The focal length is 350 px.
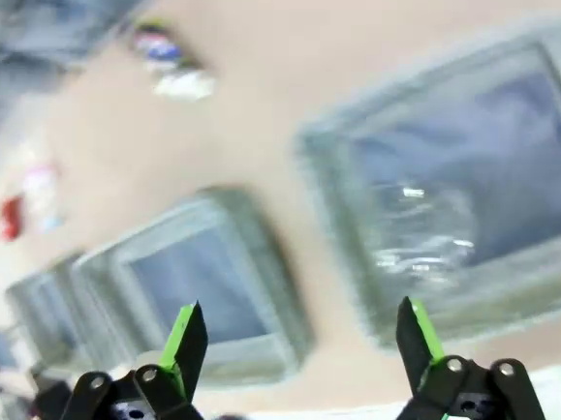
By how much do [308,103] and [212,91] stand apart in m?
0.12

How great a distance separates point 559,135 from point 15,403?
240.2cm

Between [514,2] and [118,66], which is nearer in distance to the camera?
[514,2]

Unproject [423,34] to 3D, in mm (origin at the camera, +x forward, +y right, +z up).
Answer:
(293, 138, 169)

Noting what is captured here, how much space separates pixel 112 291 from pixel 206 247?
18.7 cm

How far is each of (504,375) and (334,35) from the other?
1.088 ft

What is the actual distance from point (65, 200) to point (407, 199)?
0.55 m

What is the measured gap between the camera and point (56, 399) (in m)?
1.36

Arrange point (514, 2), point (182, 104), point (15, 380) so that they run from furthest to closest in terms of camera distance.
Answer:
point (15, 380), point (182, 104), point (514, 2)

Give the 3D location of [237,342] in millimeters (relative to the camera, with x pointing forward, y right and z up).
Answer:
(458, -57, -179)

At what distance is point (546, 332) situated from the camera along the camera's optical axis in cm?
29.8

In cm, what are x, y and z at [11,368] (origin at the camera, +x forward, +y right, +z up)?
(132.7, -139.5, -81.5)

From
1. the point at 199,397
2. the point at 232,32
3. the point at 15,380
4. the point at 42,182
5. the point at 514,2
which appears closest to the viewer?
the point at 514,2

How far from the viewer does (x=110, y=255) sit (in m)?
0.49

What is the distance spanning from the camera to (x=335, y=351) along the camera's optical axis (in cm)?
40.8

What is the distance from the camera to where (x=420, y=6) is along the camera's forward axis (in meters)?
0.29

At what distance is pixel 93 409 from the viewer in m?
0.07

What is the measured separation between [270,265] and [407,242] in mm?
144

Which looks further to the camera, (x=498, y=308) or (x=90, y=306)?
(x=90, y=306)

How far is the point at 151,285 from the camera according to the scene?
1.637 feet

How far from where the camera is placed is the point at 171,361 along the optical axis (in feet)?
0.34

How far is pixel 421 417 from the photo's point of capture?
0.242 feet

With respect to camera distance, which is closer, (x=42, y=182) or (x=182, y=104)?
(x=182, y=104)
